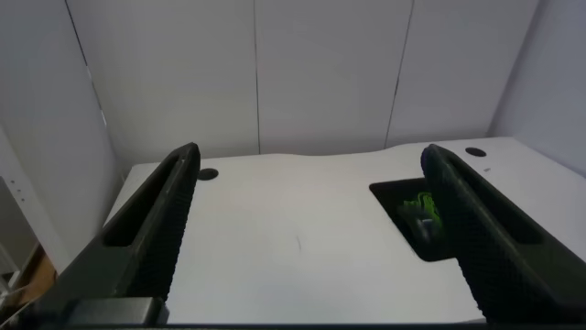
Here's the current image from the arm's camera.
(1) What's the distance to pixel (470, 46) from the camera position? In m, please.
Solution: about 0.859 metres
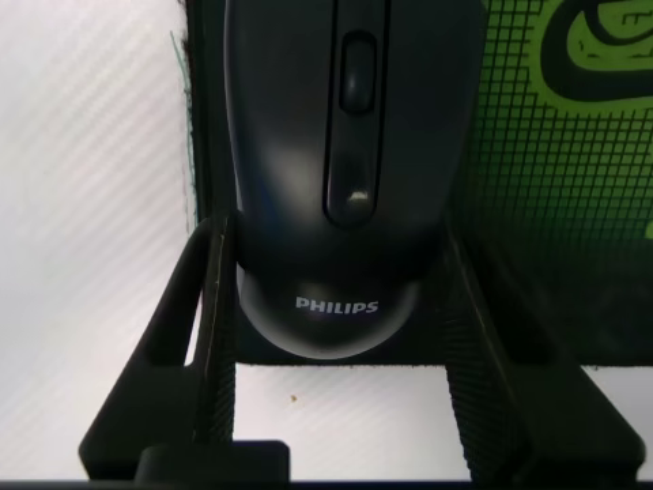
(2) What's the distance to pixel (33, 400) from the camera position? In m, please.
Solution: about 0.170 metres
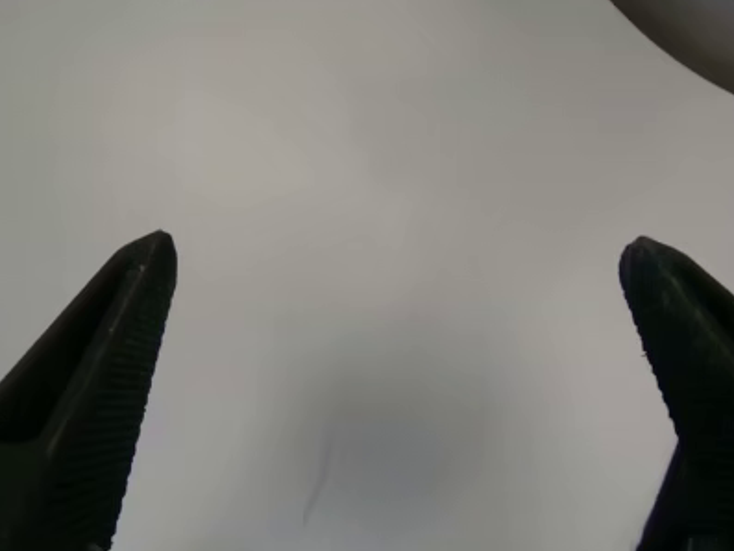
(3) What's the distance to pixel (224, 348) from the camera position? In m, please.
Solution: about 0.342 metres
